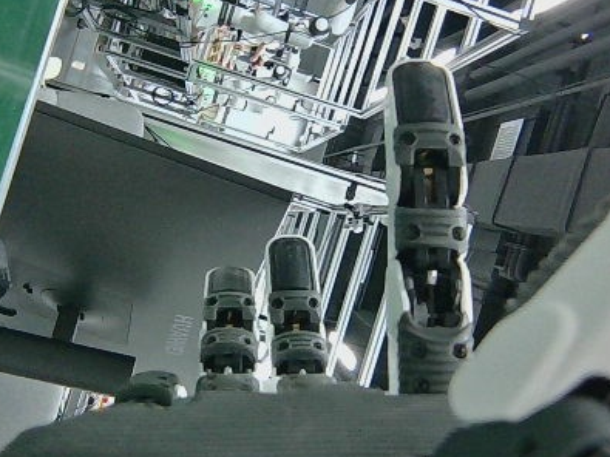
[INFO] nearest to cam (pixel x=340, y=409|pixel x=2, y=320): Pixel x=340, y=409
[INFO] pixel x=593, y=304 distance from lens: 9 cm
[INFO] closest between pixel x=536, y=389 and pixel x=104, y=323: Pixel x=536, y=389
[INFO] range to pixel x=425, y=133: 19 cm
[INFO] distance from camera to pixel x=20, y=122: 26 cm
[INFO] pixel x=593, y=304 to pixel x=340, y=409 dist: 4 cm
